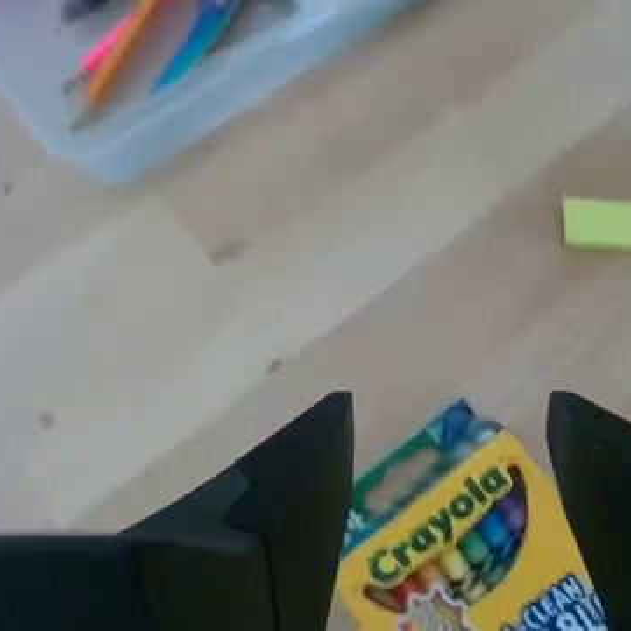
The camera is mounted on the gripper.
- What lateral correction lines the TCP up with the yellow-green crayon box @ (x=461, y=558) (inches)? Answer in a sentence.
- I need to move sideways to line up with the yellow-green crayon box, and the move is 0.3 in to the right.
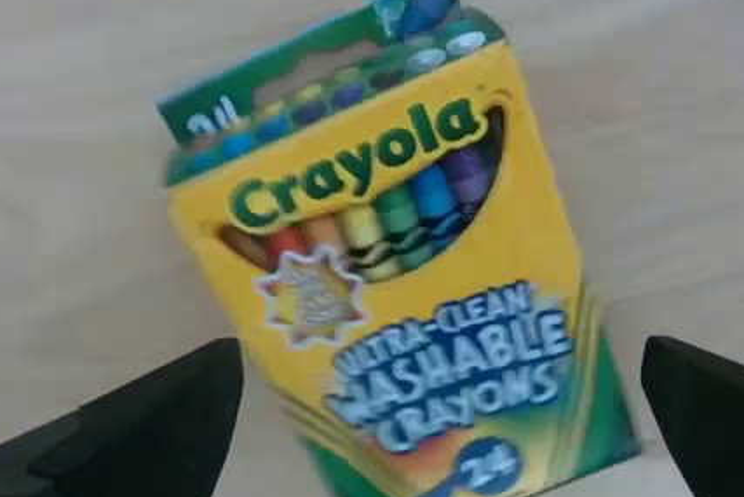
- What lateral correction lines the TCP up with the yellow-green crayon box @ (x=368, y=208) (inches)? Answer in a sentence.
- I need to move sideways to line up with the yellow-green crayon box, and the move is 0.6 in to the left.
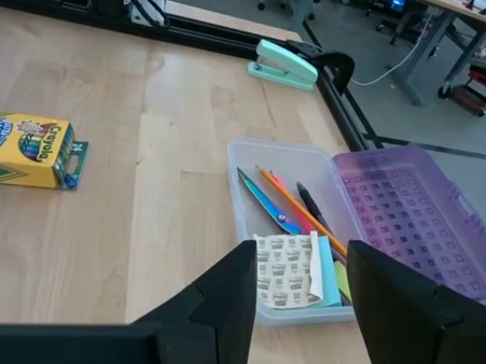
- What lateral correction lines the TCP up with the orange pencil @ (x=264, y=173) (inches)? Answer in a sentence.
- I need to move sideways to line up with the orange pencil @ (x=264, y=173), and the move is 0.6 in to the left.
